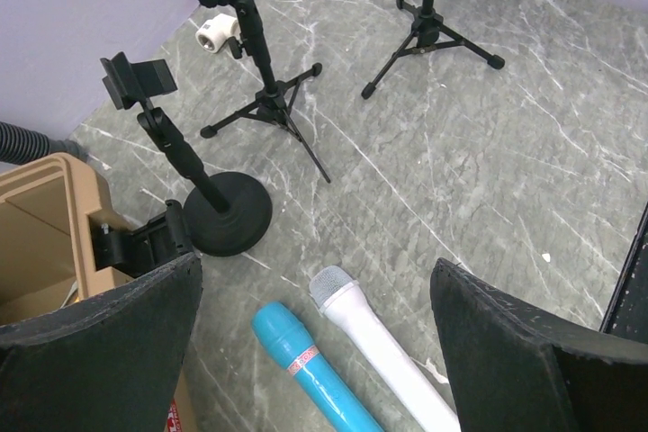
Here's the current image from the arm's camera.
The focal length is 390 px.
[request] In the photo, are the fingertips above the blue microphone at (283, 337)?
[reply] Yes.
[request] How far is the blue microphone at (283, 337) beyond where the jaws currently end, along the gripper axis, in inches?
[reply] To be level with the blue microphone at (283, 337), the gripper must still advance 2.7 inches.
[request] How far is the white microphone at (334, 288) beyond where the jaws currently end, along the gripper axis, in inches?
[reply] To be level with the white microphone at (334, 288), the gripper must still advance 4.3 inches.
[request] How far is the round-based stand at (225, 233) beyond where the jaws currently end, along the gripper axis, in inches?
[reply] To be level with the round-based stand at (225, 233), the gripper must still advance 7.6 inches.
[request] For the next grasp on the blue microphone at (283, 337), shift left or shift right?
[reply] Horizontally, the blue microphone at (283, 337) is offset from the gripper to the left.
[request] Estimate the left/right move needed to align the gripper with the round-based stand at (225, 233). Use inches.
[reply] The lateral shift required before the jaws line up with the round-based stand at (225, 233) is 4.8 inches left.
